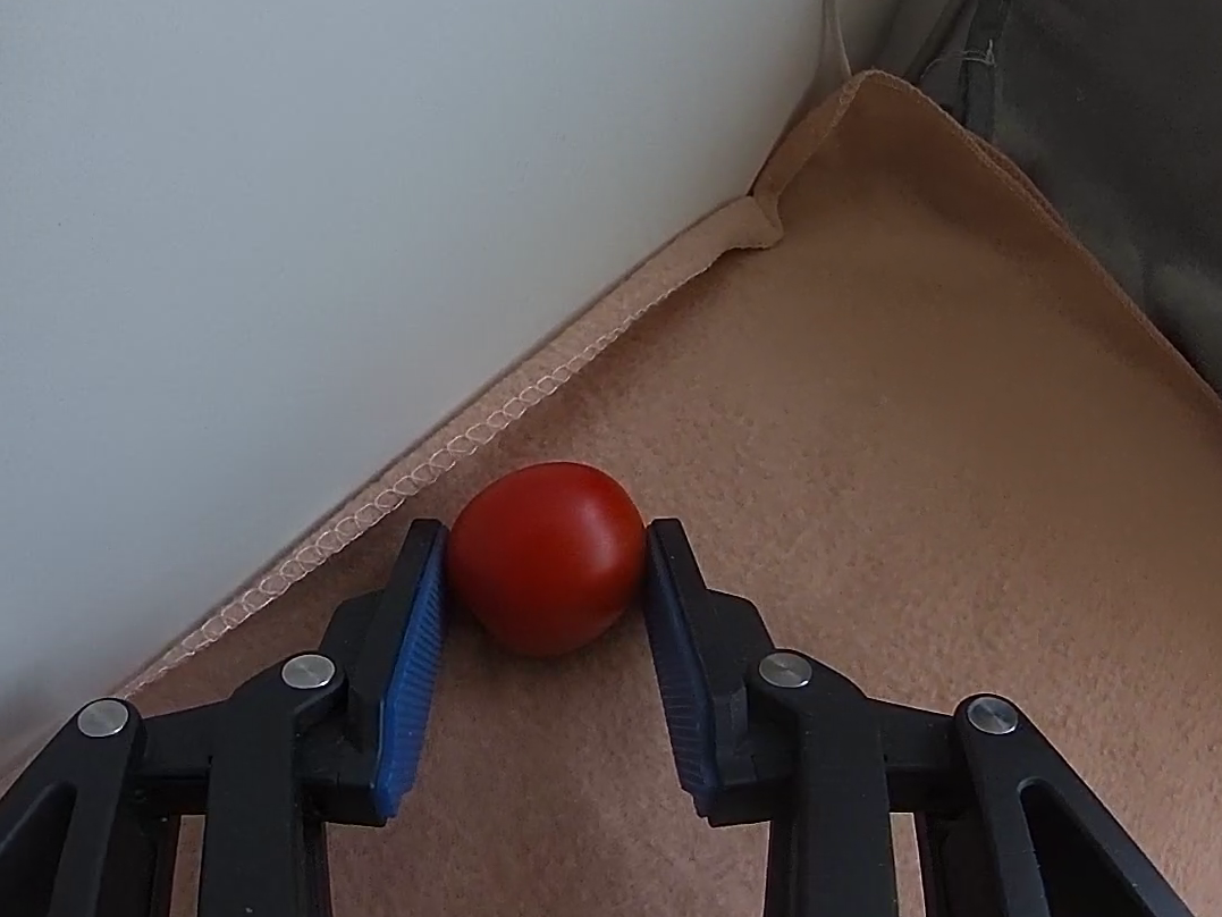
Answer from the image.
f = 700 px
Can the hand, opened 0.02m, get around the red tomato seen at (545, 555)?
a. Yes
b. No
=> b
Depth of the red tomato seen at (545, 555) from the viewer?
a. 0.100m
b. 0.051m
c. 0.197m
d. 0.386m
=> a
